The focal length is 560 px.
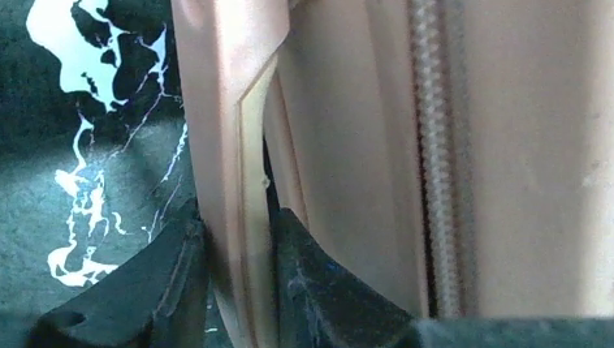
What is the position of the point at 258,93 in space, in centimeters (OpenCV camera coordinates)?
(-1.0, -1.6, 11.0)

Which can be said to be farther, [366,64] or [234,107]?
[366,64]

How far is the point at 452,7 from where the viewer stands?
109mm

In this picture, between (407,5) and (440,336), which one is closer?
(440,336)

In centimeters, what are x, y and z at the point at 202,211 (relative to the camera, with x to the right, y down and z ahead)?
(-2.4, 0.8, 12.5)

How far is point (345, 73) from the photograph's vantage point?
13.6 centimetres

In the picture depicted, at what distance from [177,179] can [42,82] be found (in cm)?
5.6

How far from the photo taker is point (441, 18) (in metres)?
0.111

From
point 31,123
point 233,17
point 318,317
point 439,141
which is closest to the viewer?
point 318,317

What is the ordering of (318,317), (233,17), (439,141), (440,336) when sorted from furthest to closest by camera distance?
(439,141) > (233,17) > (318,317) > (440,336)

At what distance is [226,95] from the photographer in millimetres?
105

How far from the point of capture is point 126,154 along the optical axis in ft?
0.580

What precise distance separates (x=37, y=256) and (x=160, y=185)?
0.046 meters

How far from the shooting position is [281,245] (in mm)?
114

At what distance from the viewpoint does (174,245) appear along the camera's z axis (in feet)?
0.356

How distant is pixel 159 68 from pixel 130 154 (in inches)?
1.17

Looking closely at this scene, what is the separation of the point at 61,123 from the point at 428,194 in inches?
4.21

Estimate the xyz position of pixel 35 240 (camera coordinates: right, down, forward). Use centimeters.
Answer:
(-8.7, 2.1, 17.3)

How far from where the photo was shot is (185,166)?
190 millimetres

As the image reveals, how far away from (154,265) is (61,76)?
86 millimetres

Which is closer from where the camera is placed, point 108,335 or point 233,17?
point 108,335

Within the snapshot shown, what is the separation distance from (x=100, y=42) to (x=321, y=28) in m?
0.068

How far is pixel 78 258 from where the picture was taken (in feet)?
0.603
